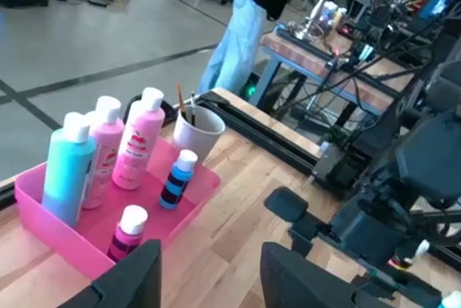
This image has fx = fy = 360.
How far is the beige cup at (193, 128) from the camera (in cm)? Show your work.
True span ≈ 7.1 cm
Edges: (178, 118), (214, 143)
Apparent span = sqrt((214 - 178)^2 + (143 - 118)^2) = 44 px
Depth = focal length * true span / apparent span = 360 * 7.1 / 44 = 58.1 cm
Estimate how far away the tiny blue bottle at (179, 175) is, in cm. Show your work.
True span ≈ 10.0 cm
Edges: (164, 207), (192, 151)
Apparent span = sqrt((192 - 164)^2 + (207 - 151)^2) = 63 px
Depth = focal length * true span / apparent span = 360 * 10.0 / 63 = 57.1 cm
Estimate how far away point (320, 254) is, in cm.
62.5
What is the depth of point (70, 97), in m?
2.367
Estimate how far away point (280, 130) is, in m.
0.933
